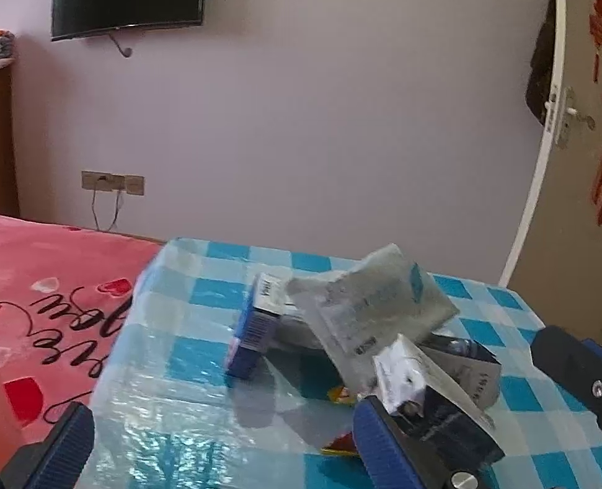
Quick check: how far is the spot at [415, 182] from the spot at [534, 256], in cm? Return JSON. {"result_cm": 55.4}
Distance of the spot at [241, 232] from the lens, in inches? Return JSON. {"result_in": 64.1}
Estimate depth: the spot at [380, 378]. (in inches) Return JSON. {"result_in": 8.8}
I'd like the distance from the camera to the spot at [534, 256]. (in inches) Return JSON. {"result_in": 44.4}
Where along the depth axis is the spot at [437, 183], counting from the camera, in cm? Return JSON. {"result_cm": 146.9}
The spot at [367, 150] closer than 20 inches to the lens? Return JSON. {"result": false}
